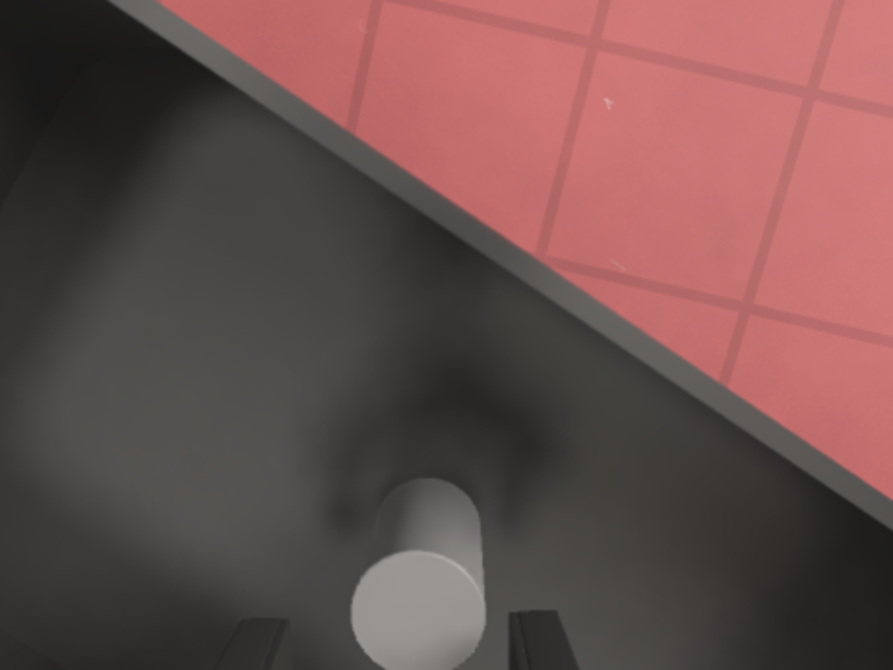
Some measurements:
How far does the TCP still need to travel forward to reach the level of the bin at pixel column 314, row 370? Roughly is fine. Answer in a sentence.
Along the tool axis, the bin sits beyond the tool tip by 4 cm.

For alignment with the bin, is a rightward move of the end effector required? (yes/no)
no

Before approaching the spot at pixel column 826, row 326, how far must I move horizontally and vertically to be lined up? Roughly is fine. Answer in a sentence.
The alignment correction needed for the spot at pixel column 826, row 326 in the gripper's frame is 11 cm right and 6 cm up.

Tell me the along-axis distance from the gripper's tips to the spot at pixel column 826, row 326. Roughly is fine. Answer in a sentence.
The forward distance from the fingertips along the gripper's axis to the spot at pixel column 826, row 326 is 4 cm.

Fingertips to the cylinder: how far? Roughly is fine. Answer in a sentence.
Right now, the cylinder is 2 cm from the gripper tips.

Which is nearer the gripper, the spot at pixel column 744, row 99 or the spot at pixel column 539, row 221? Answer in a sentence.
Among the spot at pixel column 539, row 221 and the spot at pixel column 744, row 99, the end effector's fingertips are closer to the spot at pixel column 539, row 221.

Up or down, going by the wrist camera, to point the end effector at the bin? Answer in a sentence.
As shown by the wrist cam, the gripper reaches the bin in aim by moving up.

